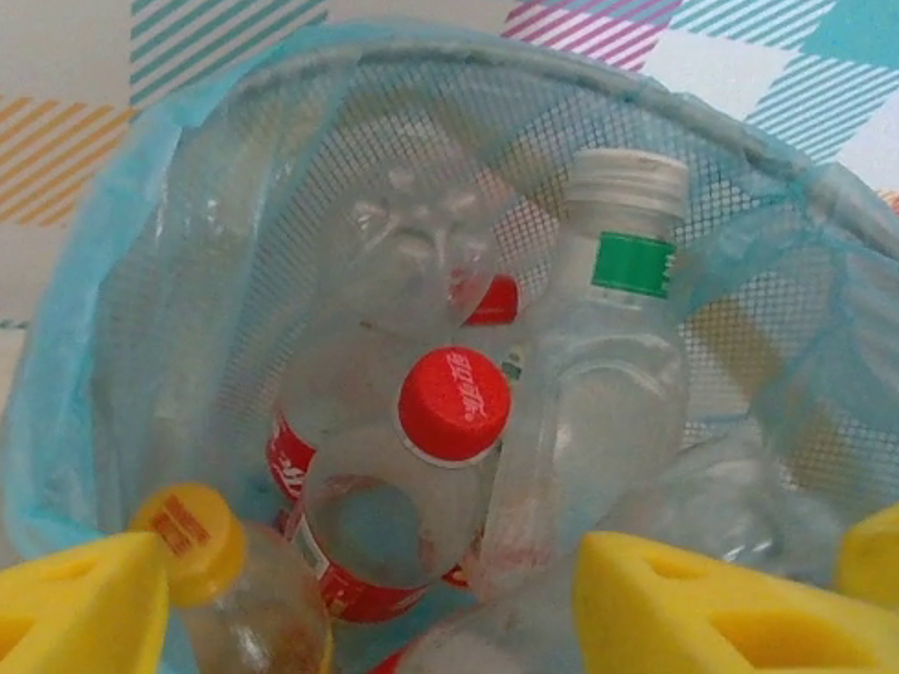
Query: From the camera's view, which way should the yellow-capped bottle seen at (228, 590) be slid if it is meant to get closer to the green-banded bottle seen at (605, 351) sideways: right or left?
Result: Right
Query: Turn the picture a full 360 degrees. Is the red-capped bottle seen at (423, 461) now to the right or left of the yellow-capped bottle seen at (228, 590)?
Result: Right
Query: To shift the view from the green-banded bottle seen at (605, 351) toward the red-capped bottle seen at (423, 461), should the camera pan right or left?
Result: Left
